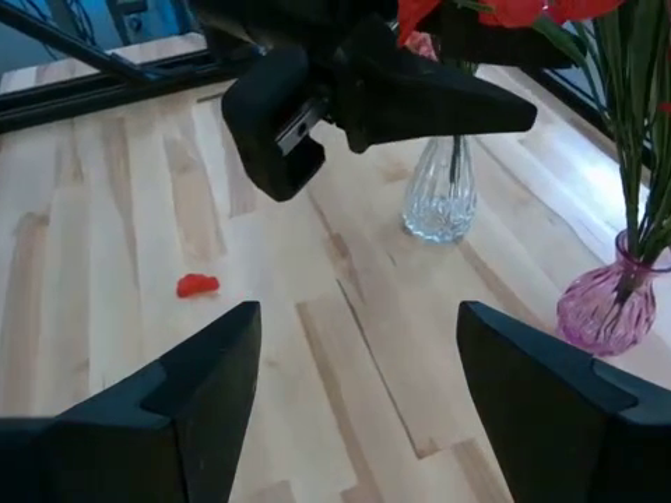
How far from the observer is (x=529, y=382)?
77mm

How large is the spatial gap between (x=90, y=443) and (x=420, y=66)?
180 millimetres

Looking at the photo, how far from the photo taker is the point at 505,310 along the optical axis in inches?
15.07

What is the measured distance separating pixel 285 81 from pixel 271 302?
25.7 centimetres

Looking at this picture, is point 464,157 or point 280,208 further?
point 280,208

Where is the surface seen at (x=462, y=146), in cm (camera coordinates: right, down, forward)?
(10.5, -8.8, 37.8)

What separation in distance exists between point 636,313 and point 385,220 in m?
0.229

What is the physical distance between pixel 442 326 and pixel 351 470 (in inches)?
5.32

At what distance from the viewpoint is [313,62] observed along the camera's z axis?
18.6 cm

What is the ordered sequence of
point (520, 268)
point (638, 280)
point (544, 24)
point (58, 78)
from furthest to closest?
1. point (58, 78)
2. point (520, 268)
3. point (638, 280)
4. point (544, 24)

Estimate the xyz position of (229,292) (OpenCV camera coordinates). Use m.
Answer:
(-0.096, 0.037, 0.411)

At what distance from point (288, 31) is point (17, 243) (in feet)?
1.350

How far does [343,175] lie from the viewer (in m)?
0.507

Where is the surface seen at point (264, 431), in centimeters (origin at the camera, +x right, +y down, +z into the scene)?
(-5.1, 13.1, 32.9)

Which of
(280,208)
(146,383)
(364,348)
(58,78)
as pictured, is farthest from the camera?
(58,78)

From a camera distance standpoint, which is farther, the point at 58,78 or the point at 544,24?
the point at 58,78

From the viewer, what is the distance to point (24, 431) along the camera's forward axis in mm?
34

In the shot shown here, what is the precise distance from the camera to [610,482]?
60mm

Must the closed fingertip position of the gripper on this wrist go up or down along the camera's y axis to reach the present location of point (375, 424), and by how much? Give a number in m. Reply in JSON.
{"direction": "down", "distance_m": 0.107}

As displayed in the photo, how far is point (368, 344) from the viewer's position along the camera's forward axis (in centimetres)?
37.0

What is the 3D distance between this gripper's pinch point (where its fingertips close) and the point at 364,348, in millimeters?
266

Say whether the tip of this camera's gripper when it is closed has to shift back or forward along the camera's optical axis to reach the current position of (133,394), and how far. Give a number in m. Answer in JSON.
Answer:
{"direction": "back", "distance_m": 0.047}

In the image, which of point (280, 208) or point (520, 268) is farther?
point (280, 208)

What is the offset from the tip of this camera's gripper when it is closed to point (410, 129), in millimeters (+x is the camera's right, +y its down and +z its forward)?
(25, -73, 95)

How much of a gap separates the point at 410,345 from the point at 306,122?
23.0cm

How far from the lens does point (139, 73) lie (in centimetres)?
61.9

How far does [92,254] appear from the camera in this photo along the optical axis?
0.451 metres
